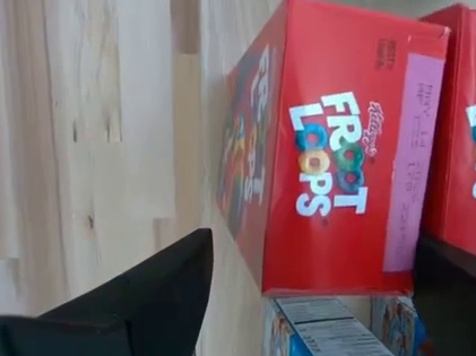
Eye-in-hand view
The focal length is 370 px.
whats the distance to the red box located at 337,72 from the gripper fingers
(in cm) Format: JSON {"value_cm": 5.1}
